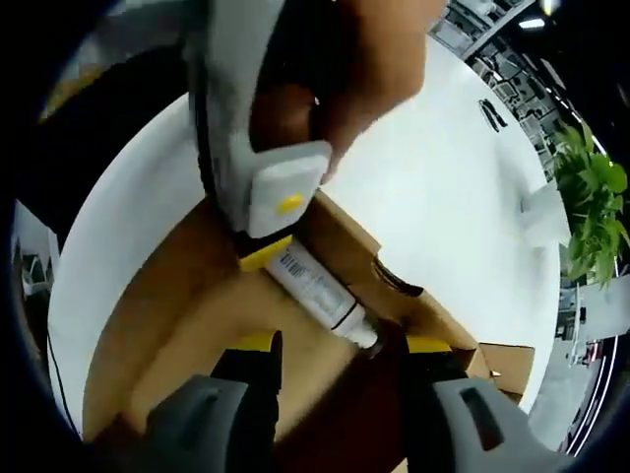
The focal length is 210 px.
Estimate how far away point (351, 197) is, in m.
0.192
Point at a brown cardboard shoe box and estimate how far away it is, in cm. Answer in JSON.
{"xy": [189, 303], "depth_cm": 12.5}
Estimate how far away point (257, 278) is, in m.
0.149
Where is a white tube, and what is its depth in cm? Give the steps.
Position in the image: (293, 268)
Opposite edges: (311, 313), (340, 285)
Span in the image = sqrt((340 - 311)^2 + (313 - 285)^2) = 40 px
True span ≈ 2.7 cm
Depth = focal length * true span / span in the image = 210 * 2.7 / 40 = 14.2 cm
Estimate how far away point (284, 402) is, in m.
0.129
